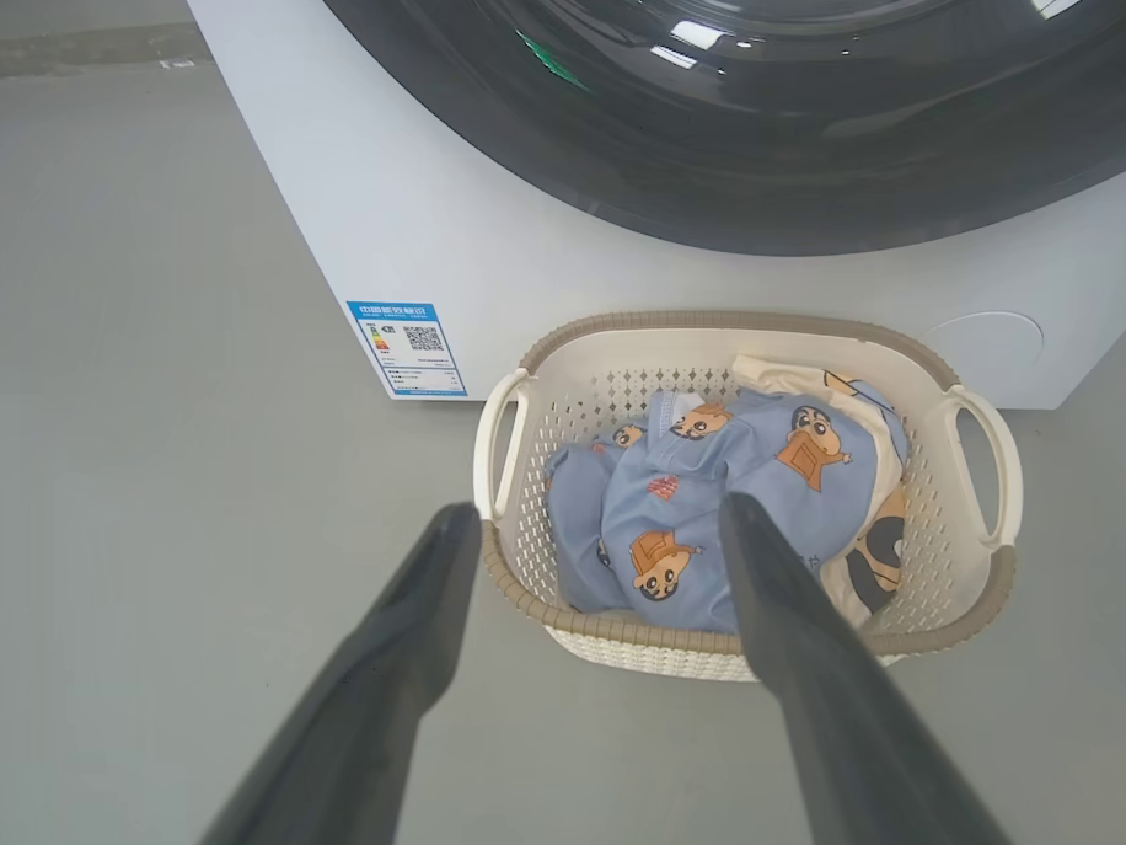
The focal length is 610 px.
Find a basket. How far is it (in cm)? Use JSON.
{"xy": [588, 376], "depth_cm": 45.2}
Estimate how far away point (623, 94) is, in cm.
28.3
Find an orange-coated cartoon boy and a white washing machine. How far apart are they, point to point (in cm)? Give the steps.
Orange-coated cartoon boy: at (659, 555), depth ≈ 37.3 cm
White washing machine: at (932, 155), depth ≈ 28.7 cm
Offset in the image plane ≈ 24.7 cm
Depth offset = 37.3 - 28.7 = 8.6 cm
Total distance = √(offset in the image plane² + depth offset²) = √(24.7² + 8.6²) = 26.2 cm
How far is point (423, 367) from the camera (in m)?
0.503
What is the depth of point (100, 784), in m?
0.382
